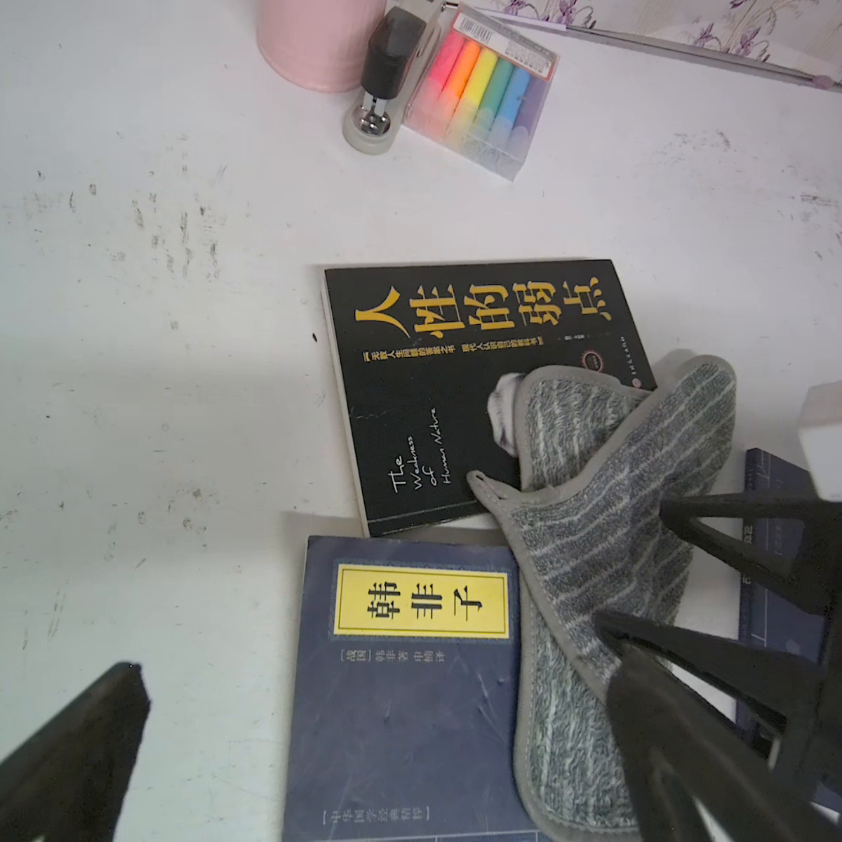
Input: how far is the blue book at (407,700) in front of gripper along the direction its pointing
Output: Around 81 mm forward.
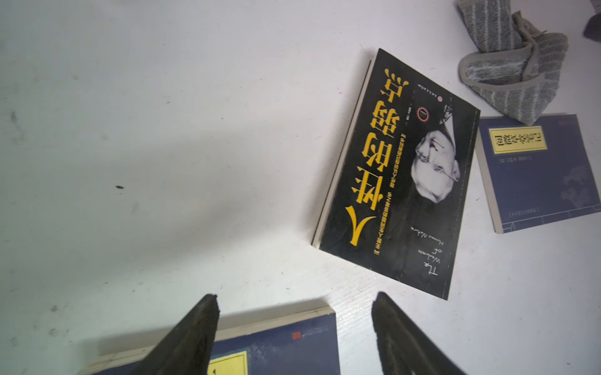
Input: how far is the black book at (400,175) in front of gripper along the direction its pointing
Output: Around 133 mm forward.
